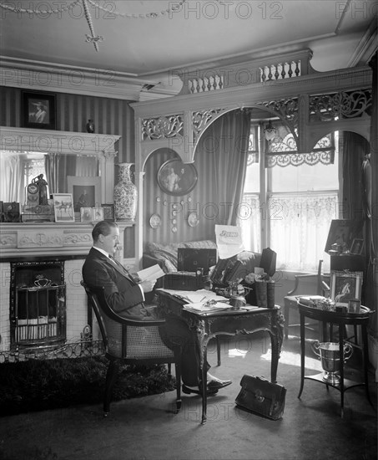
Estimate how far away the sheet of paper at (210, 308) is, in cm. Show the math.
Opposite edges: (183, 308), (231, 306)
Real span ≈ 37.1 cm
Span in pixels = √((231 − 183)² + (308 − 306)²) = 48 px
Focal length ≈ 450 px
Distance = focal length × real span / span in pixels = 450 × 37.1 / 48 = 347.8 cm
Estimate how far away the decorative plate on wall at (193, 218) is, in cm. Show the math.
Opposite edges: (193, 212), (193, 227)
Real span ≈ 23.1 cm
Span in pixels = 227 − 212 = 15 px
Distance = focal length × real span / span in pixels = 450 × 23.1 / 15 = 693.0 cm
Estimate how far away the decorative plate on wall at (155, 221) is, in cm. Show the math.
Opposite edges: (155, 213), (155, 229)
Real span ≈ 22.3 cm
Span in pixels = 229 − 213 = 16 px
Distance = focal length × real span / span in pixels = 450 × 22.3 / 16 = 627.2 cm
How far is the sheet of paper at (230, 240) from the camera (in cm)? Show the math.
Opposite edges: (225, 224), (225, 259)
Real span ≈ 33.5 cm
Span in pixels = 259 − 224 = 35 px
Distance = focal length × real span / span in pixels = 450 × 33.5 / 35 = 430.7 cm
